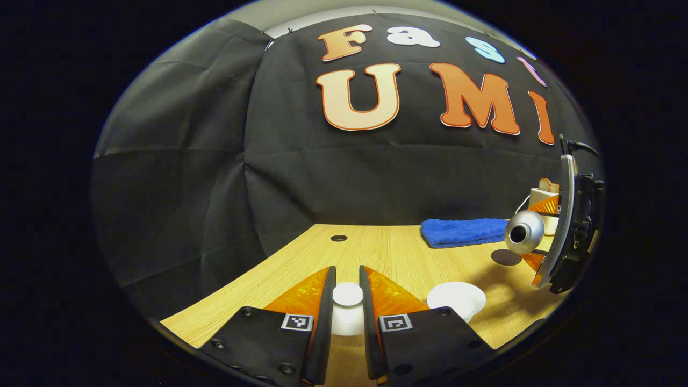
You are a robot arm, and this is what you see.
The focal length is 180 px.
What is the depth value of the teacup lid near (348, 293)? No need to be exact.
0.10 meters.
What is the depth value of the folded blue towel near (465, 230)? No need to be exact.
0.45 meters.
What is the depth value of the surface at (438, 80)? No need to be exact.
0.40 meters.
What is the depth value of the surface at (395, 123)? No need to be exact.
0.51 meters.
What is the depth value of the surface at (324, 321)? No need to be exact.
0.07 meters.
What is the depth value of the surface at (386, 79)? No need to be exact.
0.46 meters.
